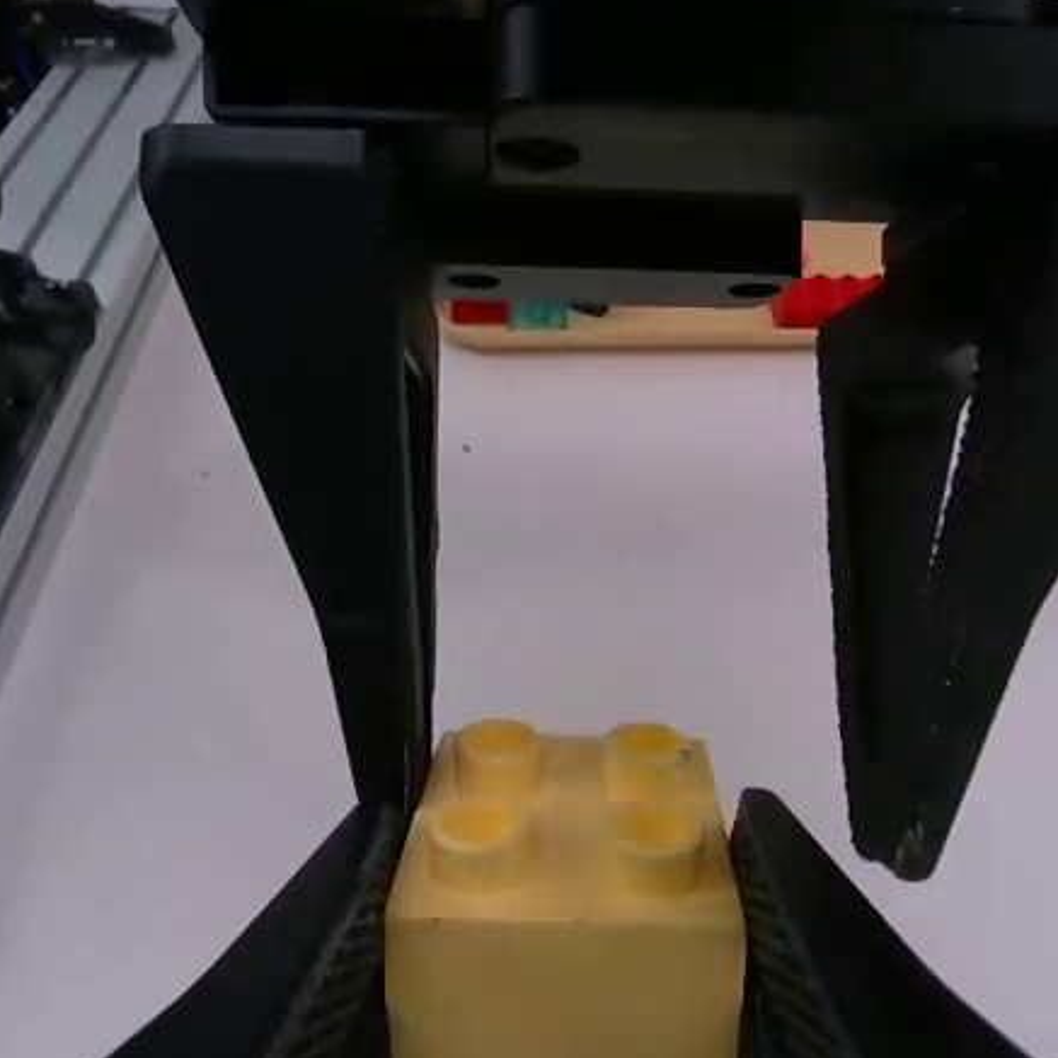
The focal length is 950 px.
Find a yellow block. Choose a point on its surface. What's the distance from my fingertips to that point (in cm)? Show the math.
Where the fingertips would meet: at (569, 850), depth ≈ 9.5 cm
Yellow block: at (562, 909), depth ≈ 8.0 cm
Forward = object depth − fingertip depth = 8.0 − 9.5 = -1.5 cm
Right of the fingertips ≈ -0.1 cm
Down from the fingertips ≈ 0.0 cm
Total distance = √(forward² + right² + down²) = √((-1.5)² + (-0.1)² + 0.0²) = 1.5 cm
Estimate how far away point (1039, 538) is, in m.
0.091
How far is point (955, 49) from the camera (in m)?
0.079
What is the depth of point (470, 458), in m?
0.458
